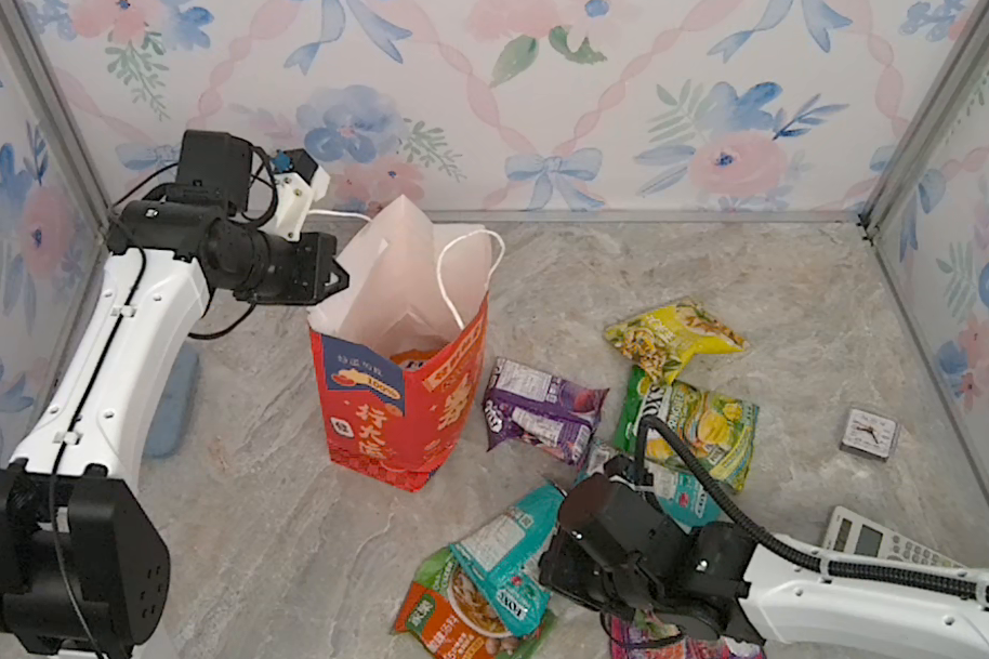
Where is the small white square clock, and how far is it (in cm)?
(866, 435), 97.2 cm
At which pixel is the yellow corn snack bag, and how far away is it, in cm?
(662, 342), 104.3 cm
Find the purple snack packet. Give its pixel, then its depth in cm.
(546, 413), 97.1 cm
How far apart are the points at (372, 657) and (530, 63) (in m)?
0.749
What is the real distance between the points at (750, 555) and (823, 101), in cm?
76.0
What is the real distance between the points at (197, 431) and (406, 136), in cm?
49.8
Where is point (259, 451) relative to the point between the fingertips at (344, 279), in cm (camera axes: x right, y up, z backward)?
-12.2, -20.6, -14.3
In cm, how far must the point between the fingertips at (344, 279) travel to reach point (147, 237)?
28.2
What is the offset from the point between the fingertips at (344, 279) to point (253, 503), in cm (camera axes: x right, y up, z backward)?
-11.7, -25.8, -9.7
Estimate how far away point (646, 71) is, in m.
1.081
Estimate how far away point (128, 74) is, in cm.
108.0
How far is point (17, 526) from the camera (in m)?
0.492
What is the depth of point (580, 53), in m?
1.062
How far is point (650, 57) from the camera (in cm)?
106.2
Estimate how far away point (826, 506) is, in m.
0.937
